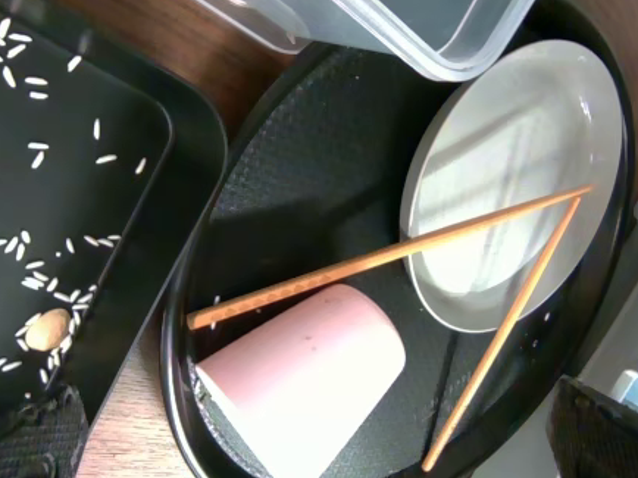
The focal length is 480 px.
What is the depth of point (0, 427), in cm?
7.3
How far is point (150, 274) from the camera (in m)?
0.18
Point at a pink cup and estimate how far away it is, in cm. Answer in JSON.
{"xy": [297, 381], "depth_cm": 20.4}
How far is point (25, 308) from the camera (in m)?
0.19
